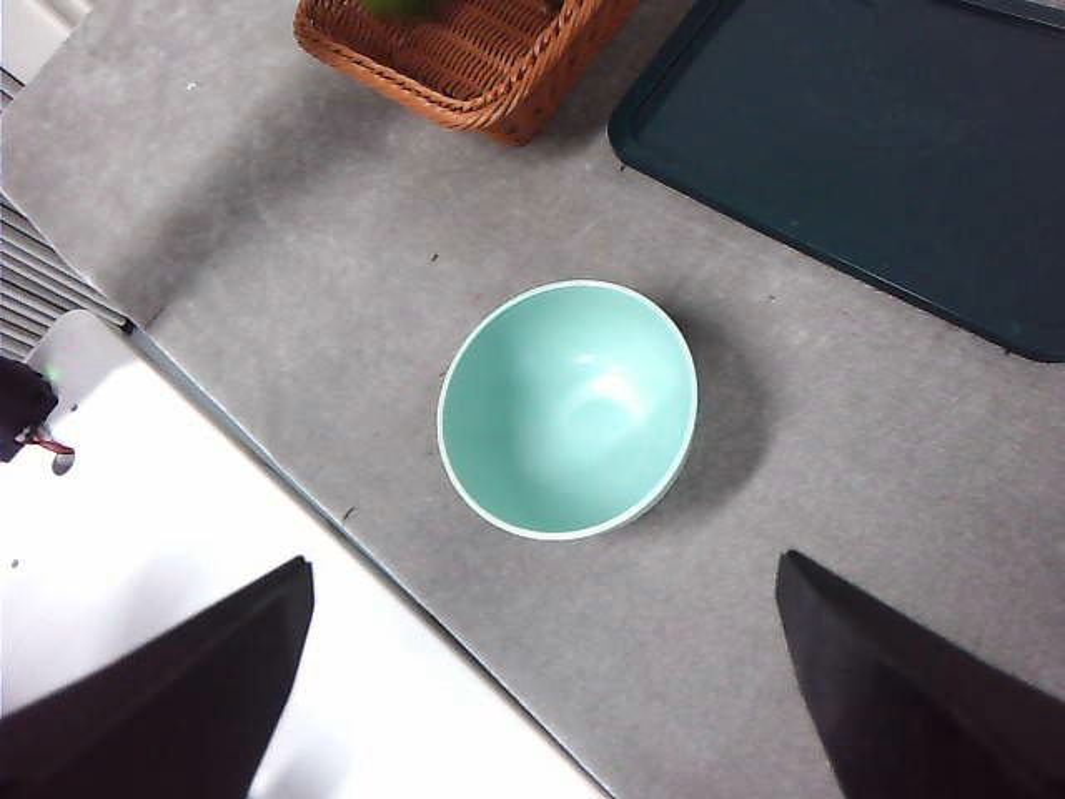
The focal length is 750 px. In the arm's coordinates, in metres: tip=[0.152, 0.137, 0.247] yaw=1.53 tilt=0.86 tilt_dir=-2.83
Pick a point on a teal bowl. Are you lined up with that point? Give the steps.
Teal bowl: pixel (566, 408)
Where the gripper would land if lowered straight down: (744, 677)
Gap right in the picture ≈ -0.074 m
Gap up in the picture ≈ 0.130 m
Picture right, in the arm's axes = (cos(yaw), sin(yaw)) = (cos(1.53), sin(1.53)) = (0.041, 0.999)
Picture up, in the arm's axes = (-sin(yaw), cos(yaw)) = (-0.999, 0.041)
Move = gap right × picture right + gap up × picture up = -0.074 × (0.041, 0.999) + 0.130 × (-0.999, 0.041) = (-0.133, -0.069) m
New position = tip + move = (0.152, 0.137) + (-0.133, -0.069) = (0.019, 0.068) m
Distance to move = √((-0.133)² + (-0.069)²) = 0.150 m
Lined up (within 0.02 m)? 0.150 ≥ 0.02, so no
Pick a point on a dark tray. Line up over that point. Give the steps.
Dark tray: pixel (866, 140)
Where the gripper would land if lowered straight down: (744, 677)
Gap right in the picture ≈ 0.088 m
Gap up in the picture ≈ 0.254 m
Picture right, in the arm's axes = (cos(yaw), sin(yaw)) = (cos(1.53), sin(1.53)) = (0.041, 0.999)
Picture up, in the arm's axes = (-sin(yaw), cos(yaw)) = (-0.999, 0.041)
Move = gap right × picture right + gap up × picture up = 0.088 × (0.041, 0.999) + 0.254 × (-0.999, 0.041) = (-0.250, 0.098) m
New position = tip + move = (0.152, 0.137) + (-0.250, 0.098) = (-0.098, 0.235) m
Distance to move = √((-0.250)² + 0.098²) = 0.269 m
Already lined up (within 0.02 m)? 0.269 ≥ 0.02, so no
